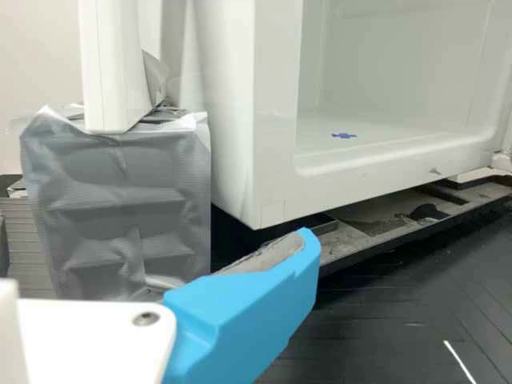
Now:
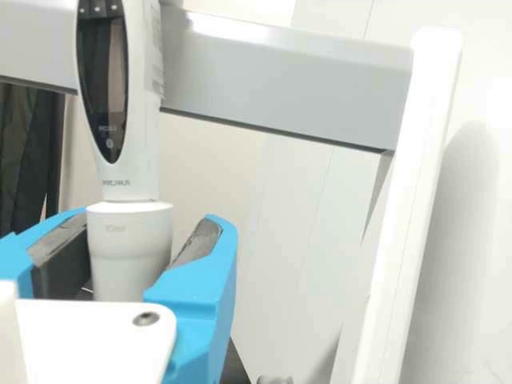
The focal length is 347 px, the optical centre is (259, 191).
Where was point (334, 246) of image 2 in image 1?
out of view
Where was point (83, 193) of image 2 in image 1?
out of view
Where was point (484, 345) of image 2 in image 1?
out of view
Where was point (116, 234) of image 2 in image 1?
out of view
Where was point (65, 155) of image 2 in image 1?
out of view
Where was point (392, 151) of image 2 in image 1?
out of view
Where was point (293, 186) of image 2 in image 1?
out of view
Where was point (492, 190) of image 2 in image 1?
out of view
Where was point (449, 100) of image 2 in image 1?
out of view
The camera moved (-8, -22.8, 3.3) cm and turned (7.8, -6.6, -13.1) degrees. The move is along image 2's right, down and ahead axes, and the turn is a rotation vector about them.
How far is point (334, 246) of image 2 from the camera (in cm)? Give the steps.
In image 1: out of view, so can't triangulate
Depth ≈ 28.0 cm
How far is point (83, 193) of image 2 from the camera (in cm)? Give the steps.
In image 1: out of view, so can't triangulate
Depth ≈ 102.8 cm
